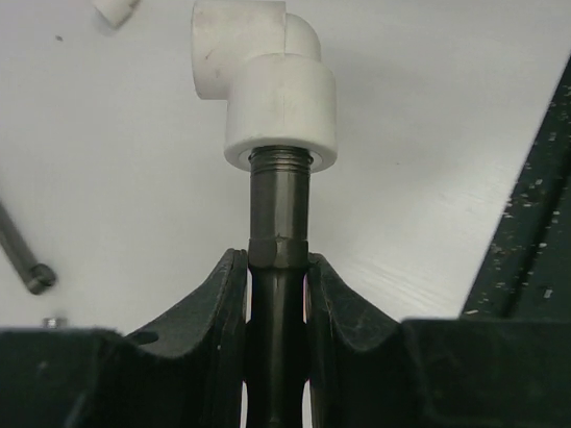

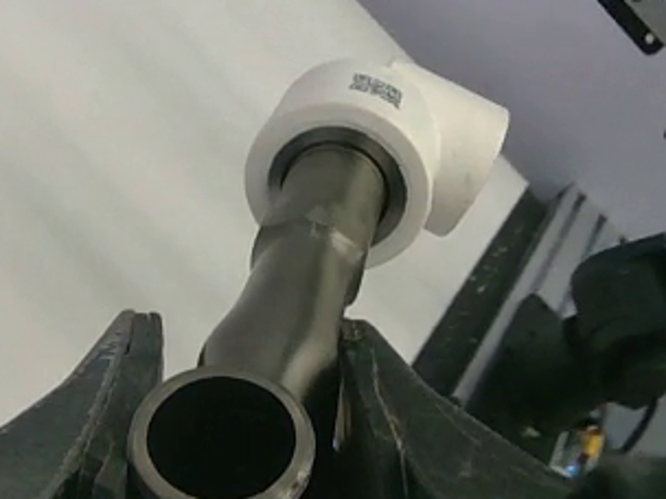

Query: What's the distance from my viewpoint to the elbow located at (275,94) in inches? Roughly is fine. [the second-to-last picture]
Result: 5 inches
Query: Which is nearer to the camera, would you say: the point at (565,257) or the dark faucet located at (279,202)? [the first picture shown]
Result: The dark faucet located at (279,202)
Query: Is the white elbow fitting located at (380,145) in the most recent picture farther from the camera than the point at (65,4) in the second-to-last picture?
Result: No
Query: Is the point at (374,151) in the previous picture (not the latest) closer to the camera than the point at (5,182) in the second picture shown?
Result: Yes
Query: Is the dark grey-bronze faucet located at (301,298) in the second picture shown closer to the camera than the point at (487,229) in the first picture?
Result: Yes
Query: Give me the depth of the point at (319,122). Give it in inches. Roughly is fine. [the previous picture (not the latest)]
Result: 5 inches
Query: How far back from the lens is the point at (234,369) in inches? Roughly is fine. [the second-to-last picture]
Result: 4 inches
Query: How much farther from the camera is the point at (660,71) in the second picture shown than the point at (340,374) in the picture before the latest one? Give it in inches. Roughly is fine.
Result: 28 inches
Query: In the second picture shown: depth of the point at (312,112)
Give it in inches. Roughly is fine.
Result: 7 inches
